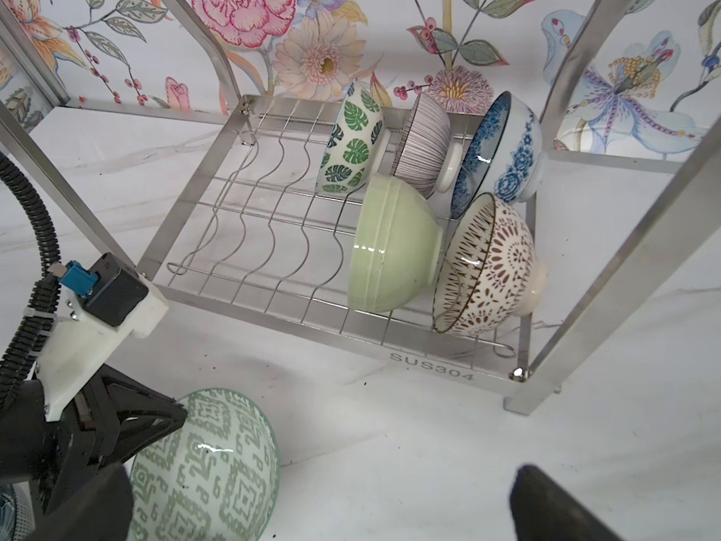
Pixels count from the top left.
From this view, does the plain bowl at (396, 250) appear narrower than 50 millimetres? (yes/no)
no

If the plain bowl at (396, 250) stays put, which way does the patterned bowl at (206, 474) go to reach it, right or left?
right

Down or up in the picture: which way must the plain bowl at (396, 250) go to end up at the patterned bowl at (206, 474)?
down

